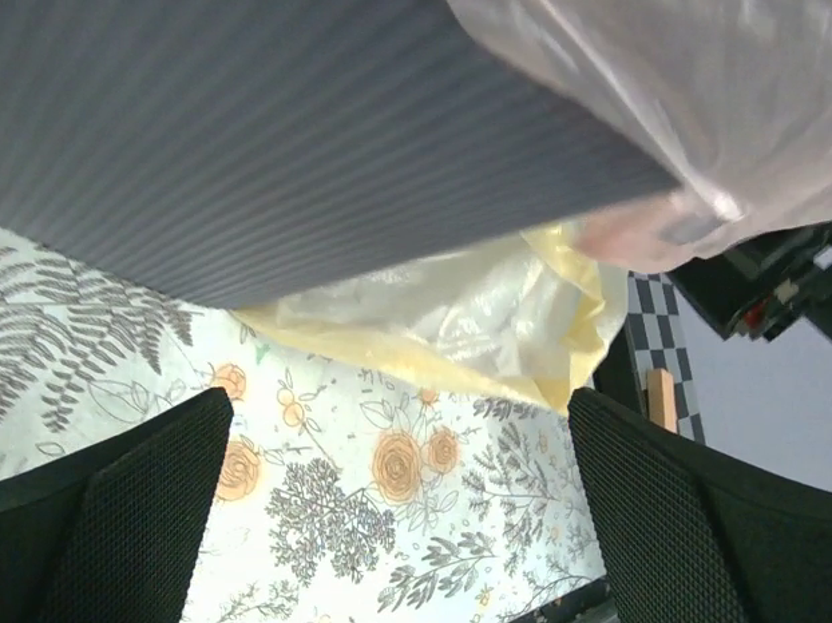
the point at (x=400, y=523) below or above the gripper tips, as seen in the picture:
below
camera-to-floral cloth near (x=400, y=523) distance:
13 inches
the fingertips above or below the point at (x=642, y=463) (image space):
above
